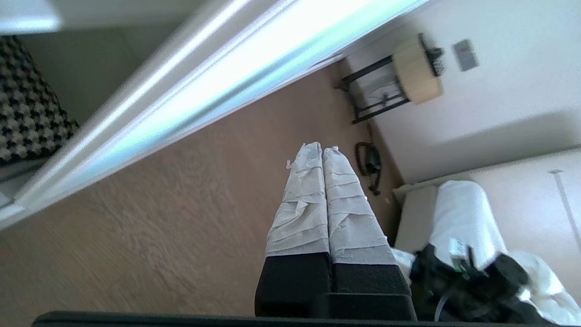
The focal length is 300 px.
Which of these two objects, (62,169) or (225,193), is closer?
(62,169)

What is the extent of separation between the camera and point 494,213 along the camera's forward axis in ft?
6.27

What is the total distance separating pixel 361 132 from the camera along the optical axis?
7.268 ft

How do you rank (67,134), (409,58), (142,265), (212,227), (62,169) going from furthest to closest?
1. (409,58)
2. (212,227)
3. (142,265)
4. (67,134)
5. (62,169)

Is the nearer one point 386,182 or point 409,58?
point 409,58

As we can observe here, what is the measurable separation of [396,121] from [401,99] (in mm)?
201

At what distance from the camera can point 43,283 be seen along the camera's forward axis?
599mm

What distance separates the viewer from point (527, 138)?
188.3cm

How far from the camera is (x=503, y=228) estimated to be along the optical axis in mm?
1898

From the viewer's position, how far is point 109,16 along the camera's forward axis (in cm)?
27.5

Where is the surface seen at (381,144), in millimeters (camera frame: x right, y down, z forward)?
(711, -181, 2357)

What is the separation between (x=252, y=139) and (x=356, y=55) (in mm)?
1331

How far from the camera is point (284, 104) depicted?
5.038 ft

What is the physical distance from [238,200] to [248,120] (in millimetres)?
372

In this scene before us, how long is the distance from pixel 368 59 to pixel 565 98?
1.20 m

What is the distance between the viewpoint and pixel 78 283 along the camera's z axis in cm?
64.3

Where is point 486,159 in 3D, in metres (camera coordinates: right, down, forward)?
(1.366, -0.056, 2.055)
